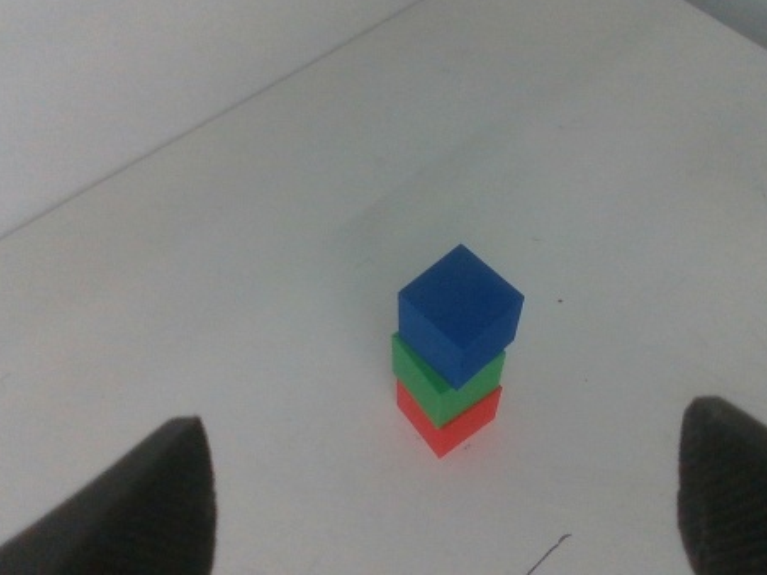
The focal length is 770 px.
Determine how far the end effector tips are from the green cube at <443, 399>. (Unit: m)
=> ~0.332 m
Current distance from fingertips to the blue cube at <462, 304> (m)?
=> ~0.297 m
